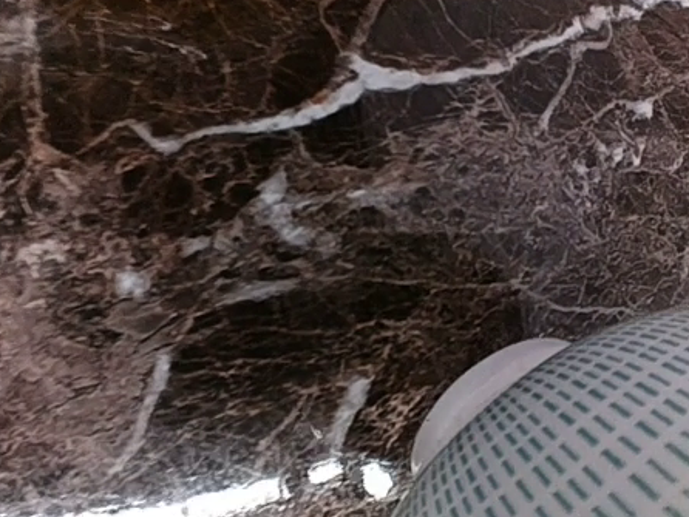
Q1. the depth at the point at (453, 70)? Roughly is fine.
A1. about 134 millimetres

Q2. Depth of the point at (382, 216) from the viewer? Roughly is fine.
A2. about 136 millimetres

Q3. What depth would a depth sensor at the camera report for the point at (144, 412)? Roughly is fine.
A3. about 132 millimetres

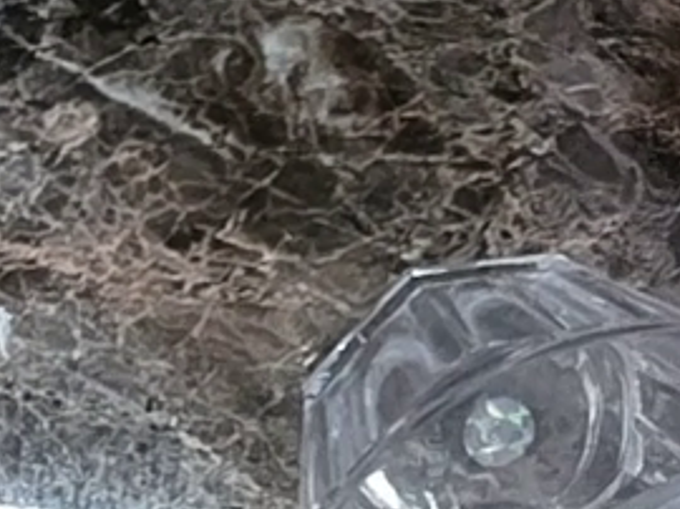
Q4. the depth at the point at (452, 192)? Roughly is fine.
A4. about 139 millimetres

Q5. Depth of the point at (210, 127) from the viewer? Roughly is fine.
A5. about 132 millimetres

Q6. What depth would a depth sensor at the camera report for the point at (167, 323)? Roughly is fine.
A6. about 139 millimetres

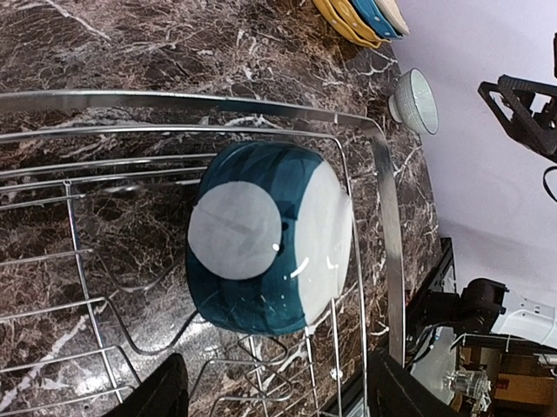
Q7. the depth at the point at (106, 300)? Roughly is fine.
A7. about 158 millimetres

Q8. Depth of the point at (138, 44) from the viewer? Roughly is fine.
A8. about 195 millimetres

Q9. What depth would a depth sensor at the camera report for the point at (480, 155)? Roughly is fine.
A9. about 503 millimetres

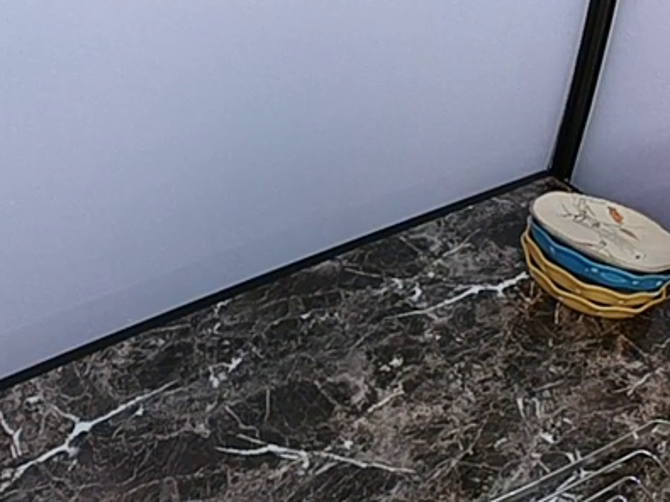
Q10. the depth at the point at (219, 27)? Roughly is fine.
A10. about 497 millimetres

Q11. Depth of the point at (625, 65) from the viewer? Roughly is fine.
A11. about 775 millimetres

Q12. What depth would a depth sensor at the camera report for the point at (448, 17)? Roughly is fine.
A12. about 637 millimetres

